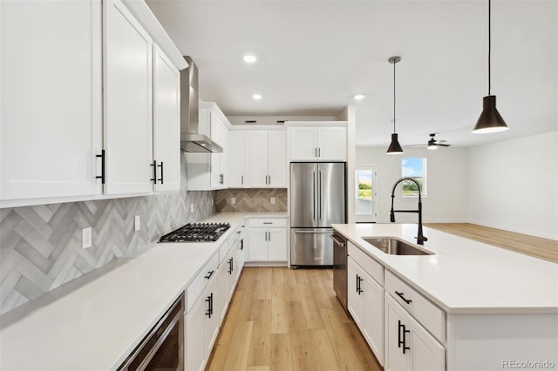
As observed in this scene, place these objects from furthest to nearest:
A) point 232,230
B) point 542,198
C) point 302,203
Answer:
point 542,198
point 302,203
point 232,230

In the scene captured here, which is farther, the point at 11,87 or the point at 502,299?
the point at 502,299

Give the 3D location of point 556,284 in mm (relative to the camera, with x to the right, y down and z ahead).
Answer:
(1376, 490, 1287)

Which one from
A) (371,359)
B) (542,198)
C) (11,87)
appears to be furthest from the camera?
(542,198)

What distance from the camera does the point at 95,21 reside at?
1.10m

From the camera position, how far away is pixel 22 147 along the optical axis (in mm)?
780

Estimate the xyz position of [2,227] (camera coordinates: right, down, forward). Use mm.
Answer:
(-1106, 169, 1038)

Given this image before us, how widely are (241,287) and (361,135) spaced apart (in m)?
5.25

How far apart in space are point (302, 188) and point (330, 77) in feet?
5.82

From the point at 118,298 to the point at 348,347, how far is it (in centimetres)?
191

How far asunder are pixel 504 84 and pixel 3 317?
5181 millimetres

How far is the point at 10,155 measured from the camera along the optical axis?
747 mm

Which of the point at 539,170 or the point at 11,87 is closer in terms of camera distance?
the point at 11,87

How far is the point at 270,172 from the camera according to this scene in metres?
4.62

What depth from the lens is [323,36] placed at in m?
2.36

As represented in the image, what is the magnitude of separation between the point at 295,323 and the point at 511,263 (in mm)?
1872

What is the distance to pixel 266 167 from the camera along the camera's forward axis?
4.61 m

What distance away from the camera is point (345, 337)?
2.39 m

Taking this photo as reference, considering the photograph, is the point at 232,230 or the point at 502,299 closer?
the point at 502,299

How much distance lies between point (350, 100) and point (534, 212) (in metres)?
6.68

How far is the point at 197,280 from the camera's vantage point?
1.64 m

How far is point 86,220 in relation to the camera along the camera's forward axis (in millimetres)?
1518

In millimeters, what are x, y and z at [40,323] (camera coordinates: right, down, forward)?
(-897, 520, 978)
